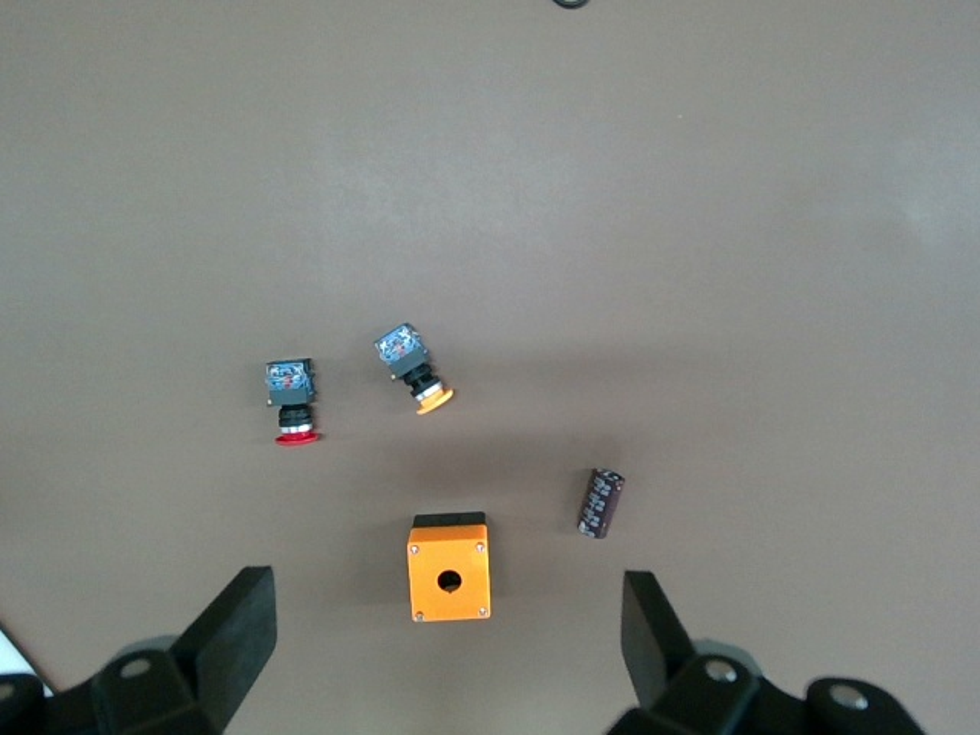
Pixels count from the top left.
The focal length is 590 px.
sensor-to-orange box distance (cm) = 53
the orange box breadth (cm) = 7
